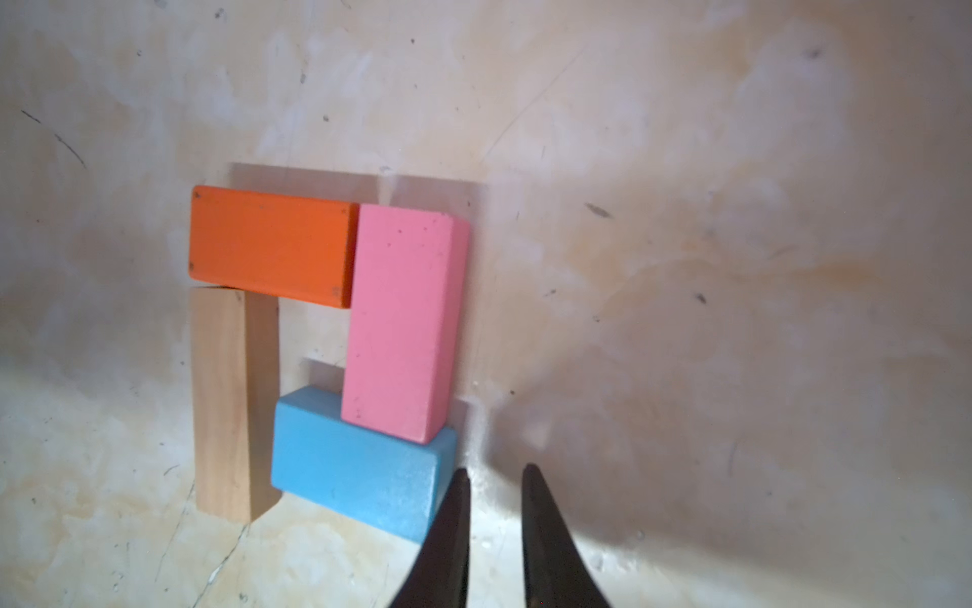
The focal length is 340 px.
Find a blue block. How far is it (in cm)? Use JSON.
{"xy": [372, 476], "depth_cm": 10.2}
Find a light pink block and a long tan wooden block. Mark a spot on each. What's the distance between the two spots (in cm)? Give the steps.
Light pink block: at (410, 256), depth ≈ 9.3 cm
Long tan wooden block: at (234, 321), depth ≈ 11.3 cm
Difference across the image ≈ 6.6 cm
Depth difference = 11.3 − 9.3 = 2.0 cm
Straight-line distance = √(difference across the image² + depth difference²) = √(6.6² + 2.0²) = 6.9 cm
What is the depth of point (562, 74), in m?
0.095
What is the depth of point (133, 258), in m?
0.140
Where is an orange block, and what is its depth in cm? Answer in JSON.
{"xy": [268, 243], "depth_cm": 10.5}
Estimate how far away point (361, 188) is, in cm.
11.2
